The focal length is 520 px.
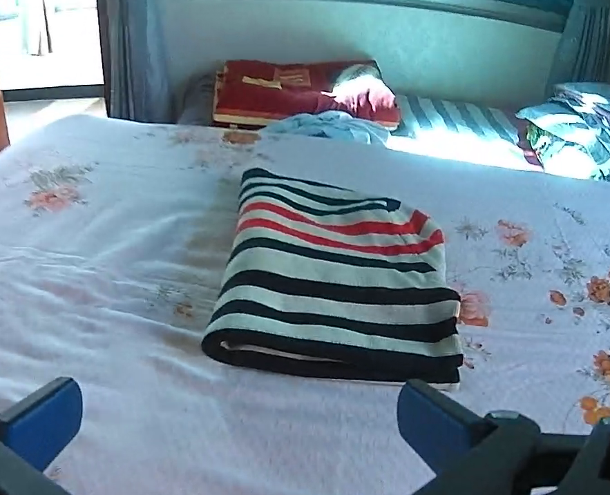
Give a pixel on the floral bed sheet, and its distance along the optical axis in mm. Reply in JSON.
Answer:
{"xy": [48, 278], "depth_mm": 484}

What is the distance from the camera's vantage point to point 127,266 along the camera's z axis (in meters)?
0.520

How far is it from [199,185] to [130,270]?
0.201m

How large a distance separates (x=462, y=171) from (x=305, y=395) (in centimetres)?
51.7

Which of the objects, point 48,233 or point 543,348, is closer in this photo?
point 543,348

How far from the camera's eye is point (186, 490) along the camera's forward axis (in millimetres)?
324

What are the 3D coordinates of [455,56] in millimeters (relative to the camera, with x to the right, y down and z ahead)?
(650, -800, 2014)

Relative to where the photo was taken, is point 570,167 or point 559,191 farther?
point 570,167

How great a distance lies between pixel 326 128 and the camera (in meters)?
1.112

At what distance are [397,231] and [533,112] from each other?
137.7cm

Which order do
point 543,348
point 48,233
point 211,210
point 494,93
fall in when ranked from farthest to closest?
point 494,93 → point 211,210 → point 48,233 → point 543,348

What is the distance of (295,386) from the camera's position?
1.359ft

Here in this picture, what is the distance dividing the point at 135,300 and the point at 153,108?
5.685 ft

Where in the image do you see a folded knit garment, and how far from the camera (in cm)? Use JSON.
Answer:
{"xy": [334, 288], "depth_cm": 45.1}

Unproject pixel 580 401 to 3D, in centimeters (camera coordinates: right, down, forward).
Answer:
(26.2, 13.9, 41.8)

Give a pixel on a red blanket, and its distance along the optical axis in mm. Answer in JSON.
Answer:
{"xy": [296, 92], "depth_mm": 1731}

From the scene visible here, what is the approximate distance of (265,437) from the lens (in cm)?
37.0

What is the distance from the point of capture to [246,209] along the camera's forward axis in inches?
21.08

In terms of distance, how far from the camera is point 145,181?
2.214 ft

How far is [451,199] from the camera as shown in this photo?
0.714 meters
